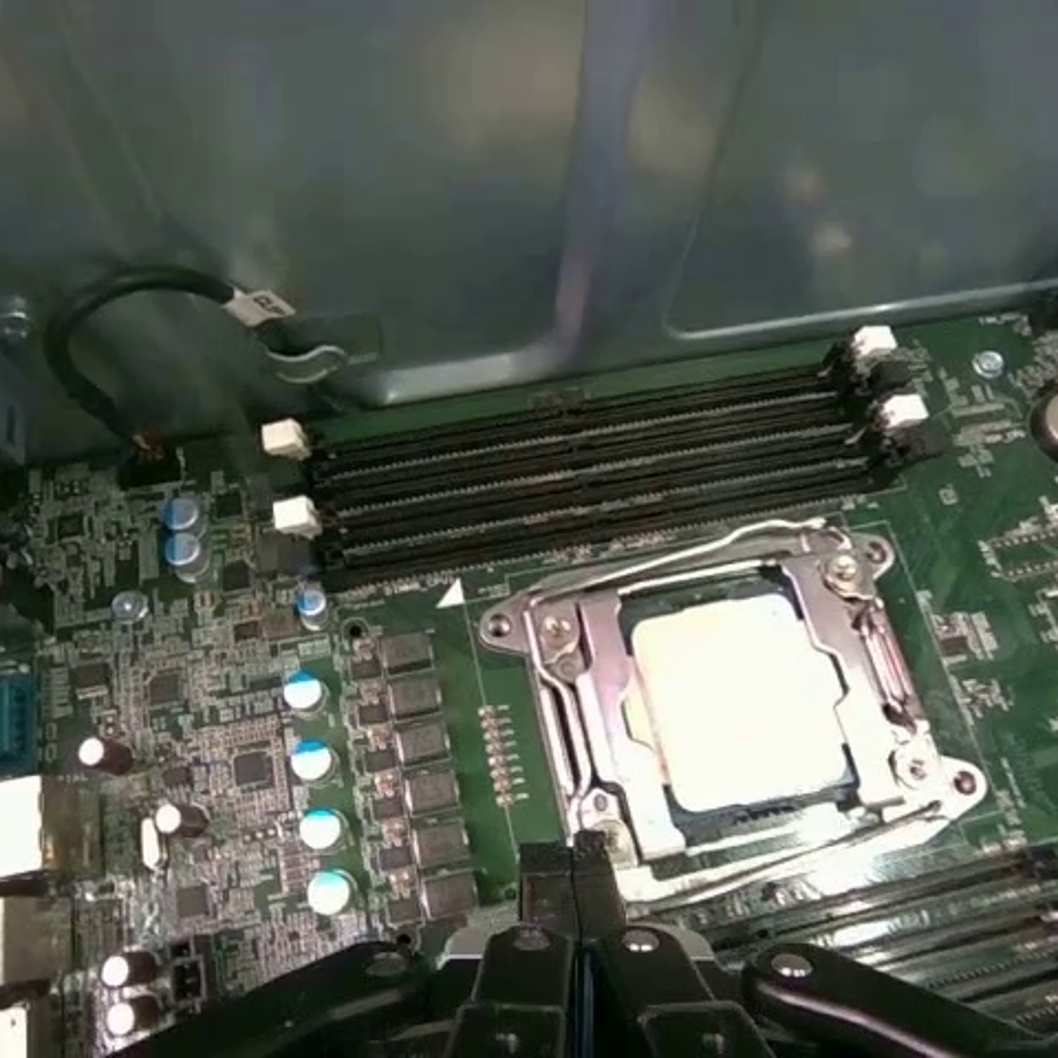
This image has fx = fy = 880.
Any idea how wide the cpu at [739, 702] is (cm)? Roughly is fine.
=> Around 5 cm, I'd say.
